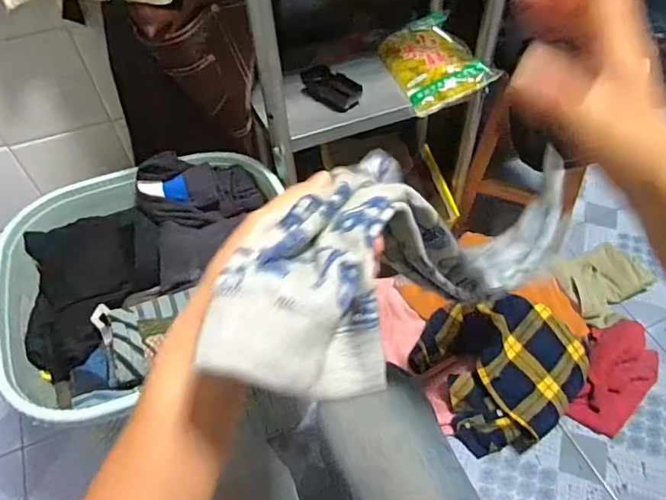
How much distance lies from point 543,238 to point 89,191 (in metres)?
0.659

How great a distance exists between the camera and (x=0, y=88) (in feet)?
2.439

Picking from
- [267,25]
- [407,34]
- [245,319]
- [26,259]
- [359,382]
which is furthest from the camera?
[407,34]

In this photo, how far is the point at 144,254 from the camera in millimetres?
779

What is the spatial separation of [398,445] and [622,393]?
2.112 feet

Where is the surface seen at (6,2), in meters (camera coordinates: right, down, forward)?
(-0.379, -0.287, 0.618)

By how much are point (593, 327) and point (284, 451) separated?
0.749 m

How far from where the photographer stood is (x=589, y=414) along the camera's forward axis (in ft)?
2.856

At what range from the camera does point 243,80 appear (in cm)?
73.3

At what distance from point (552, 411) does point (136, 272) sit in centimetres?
73.1

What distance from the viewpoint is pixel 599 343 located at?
0.924m

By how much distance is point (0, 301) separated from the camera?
2.177 feet

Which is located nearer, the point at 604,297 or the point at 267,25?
the point at 267,25

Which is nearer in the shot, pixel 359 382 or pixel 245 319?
pixel 245 319

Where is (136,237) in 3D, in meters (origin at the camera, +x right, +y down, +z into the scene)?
(-0.296, -0.018, 0.774)

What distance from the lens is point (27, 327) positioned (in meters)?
0.711

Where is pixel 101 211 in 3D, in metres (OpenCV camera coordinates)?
(-0.356, -0.058, 0.794)

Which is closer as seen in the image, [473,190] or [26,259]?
[26,259]

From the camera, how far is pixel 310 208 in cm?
29.1

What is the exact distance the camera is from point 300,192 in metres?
0.302

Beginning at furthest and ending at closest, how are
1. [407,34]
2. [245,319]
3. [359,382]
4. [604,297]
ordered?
[604,297], [407,34], [359,382], [245,319]

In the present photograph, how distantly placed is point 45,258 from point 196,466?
2.003ft

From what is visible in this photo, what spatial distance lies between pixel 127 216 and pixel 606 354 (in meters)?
0.885
